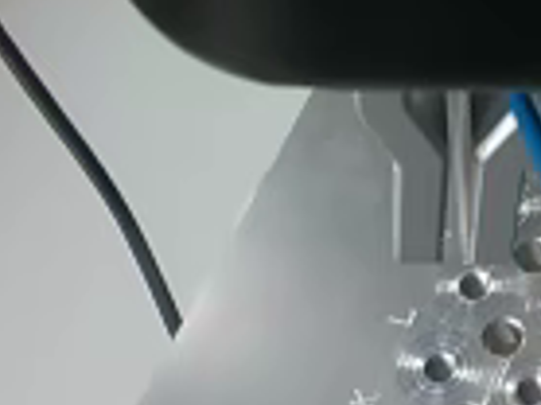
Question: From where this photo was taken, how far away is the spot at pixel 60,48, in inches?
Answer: It's roughly 56.5 inches from the lens.

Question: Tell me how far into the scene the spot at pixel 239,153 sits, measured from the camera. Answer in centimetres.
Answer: It's roughly 122.2 centimetres from the lens.

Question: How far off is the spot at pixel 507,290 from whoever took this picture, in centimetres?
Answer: Depth: 24.1 centimetres.

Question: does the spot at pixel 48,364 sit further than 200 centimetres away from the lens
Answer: no

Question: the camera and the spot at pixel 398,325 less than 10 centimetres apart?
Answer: no

